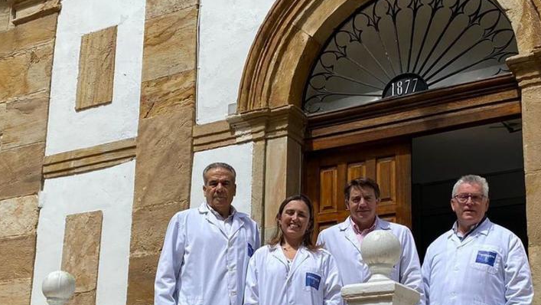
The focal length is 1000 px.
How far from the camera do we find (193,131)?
7.48 m

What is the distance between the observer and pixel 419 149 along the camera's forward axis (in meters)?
9.87

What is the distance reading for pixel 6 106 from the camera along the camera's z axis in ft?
28.8

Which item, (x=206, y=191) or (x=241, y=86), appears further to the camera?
(x=241, y=86)

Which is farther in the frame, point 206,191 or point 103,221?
point 103,221

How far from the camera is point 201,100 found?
7563mm

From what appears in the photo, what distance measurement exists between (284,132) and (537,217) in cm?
199

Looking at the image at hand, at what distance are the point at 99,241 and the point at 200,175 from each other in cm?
101

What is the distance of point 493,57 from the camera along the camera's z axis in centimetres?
692

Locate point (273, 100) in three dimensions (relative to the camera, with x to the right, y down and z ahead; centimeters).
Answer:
(2, -38, 722)

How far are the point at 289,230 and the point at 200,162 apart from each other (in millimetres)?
2385

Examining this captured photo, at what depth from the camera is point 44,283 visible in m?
5.29

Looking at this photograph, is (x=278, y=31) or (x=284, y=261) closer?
(x=284, y=261)

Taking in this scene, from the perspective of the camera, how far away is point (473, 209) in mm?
4963

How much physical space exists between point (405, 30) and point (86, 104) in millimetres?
2668

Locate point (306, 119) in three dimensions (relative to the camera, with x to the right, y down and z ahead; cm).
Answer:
(26, -23, 728)

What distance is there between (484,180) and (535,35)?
150 centimetres

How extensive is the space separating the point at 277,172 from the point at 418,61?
4.30 feet

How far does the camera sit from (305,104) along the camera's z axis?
7457mm

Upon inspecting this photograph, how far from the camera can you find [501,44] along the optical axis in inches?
277

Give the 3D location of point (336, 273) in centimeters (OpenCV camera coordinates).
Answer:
(33, 61, 503)

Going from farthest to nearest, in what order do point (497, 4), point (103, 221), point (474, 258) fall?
point (103, 221) > point (497, 4) > point (474, 258)

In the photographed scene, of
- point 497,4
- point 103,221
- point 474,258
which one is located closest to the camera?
point 474,258
